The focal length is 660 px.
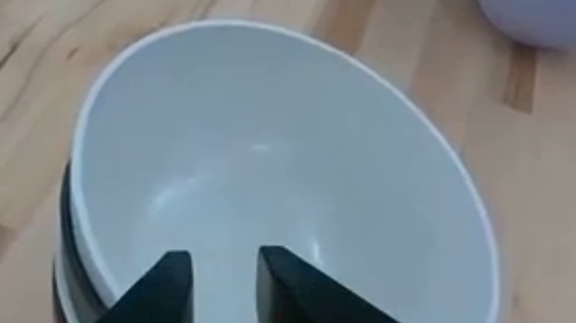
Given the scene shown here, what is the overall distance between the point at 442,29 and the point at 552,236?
0.629 feet

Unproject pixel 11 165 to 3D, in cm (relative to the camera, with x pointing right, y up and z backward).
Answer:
(-16.0, -0.2, -36.0)

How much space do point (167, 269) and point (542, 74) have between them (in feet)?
1.667

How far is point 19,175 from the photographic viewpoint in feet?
1.171

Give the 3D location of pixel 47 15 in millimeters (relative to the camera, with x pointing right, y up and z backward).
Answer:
(-169, 104, -444)

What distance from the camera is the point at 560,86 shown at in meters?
0.545

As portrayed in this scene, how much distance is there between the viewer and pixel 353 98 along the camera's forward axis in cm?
26.4

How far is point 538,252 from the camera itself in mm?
431

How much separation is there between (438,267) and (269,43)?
0.101 m

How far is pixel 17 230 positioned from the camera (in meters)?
0.336

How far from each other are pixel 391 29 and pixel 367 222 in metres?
0.310

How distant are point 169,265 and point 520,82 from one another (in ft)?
1.583

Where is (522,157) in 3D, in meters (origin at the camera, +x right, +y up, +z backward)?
(0.154, 0.003, -0.483)

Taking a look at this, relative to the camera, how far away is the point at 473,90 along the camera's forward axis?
20.31 inches

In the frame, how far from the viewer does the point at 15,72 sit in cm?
40.4

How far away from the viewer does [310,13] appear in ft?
1.718

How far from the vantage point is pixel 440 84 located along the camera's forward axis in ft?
1.672

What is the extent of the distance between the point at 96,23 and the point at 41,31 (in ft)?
0.132
